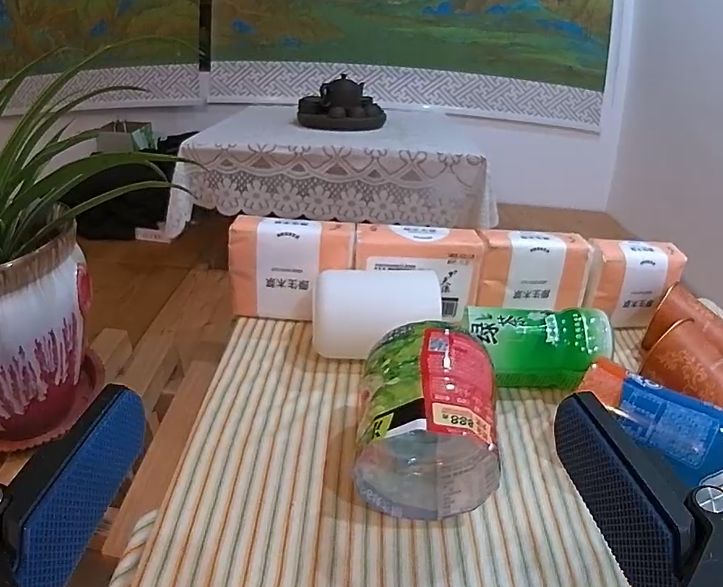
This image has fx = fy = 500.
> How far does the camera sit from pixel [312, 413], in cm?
35.3 centimeters
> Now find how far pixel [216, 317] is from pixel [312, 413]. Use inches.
28.6 inches
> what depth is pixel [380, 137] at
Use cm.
118.8 centimeters
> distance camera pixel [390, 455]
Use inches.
9.8 inches
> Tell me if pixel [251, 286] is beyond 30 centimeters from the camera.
Yes
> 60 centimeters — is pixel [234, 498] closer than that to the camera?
Yes
